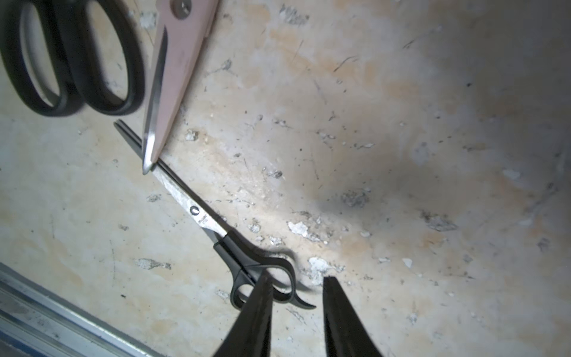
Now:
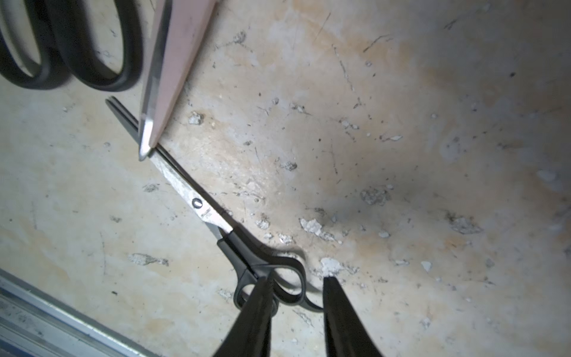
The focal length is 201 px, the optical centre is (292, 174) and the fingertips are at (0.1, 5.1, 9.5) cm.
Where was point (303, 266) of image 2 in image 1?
[292, 266]
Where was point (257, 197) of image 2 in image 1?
[248, 204]
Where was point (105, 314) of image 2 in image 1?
[114, 316]
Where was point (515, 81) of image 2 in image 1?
[472, 90]
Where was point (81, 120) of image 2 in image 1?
[93, 141]
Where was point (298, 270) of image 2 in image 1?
[288, 270]
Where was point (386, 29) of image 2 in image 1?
[352, 51]
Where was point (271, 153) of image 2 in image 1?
[258, 163]
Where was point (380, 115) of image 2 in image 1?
[353, 126]
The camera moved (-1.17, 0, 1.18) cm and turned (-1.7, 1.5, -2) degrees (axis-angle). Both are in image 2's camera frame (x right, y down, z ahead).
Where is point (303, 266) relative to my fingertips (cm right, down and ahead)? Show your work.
Match in image 1: (292, 266)
Lens distortion: small
Corrected for the turn = (292, 266) rotated by (1.7, -1.5, 2) degrees = (284, 259)
Shift in x = 284 - 303 = -19 px
Pixels from centre = 284 - 292 = -8 px
Depth = (focal length · move right - pixels from centre · move ahead) / shift = (201 · (-1.17) - (-8) · 1.18) / (-19) = (-235.17 - (-9.44)) / (-19) = -225.73 / (-19) = 11.9 cm
Right of the camera ≈ 0.6 cm
Down from the camera ≈ 5.1 cm
From the fingertips = (right, down, depth) - fingertips = (0.6, 5.1, 11.9) - (0.1, 5.1, 9.5) = (0.5, 0.0, 2.4) cm
Would the fingertips close on that exact spot? no
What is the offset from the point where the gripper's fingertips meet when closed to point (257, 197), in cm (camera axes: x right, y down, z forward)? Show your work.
Match in image 1: (248, 204)
Lens distortion: small
Corrected for the turn = (248, 204) rotated by (1.7, -1.5, 2) degrees = (242, 196)
Shift in x = 242 - 257 = -15 px
Pixels from centre = 242 - 292 = -50 px
Depth = (focal length · move right - pixels from centre · move ahead) / shift = (201 · (-1.17) - (-50) · 1.18) / (-15) = (-235.17 - (-59)) / (-15) = -176.17 / (-15) = 11.7 cm
Right of the camera = (x - centre x) · depth / focal length = (257 - 292) · 11.7 / 201 = -2.0 cm
Down from the camera = (y - centre y) · depth / focal length = (197 - 174) · 11.7 / 201 = 1.3 cm
From the fingertips = (right, down, depth) - fingertips = (-2.0, 1.3, 11.7) - (0.1, 5.1, 9.5) = (-2.1, -3.8, 2.2) cm
Would the fingertips close on that exact spot? no
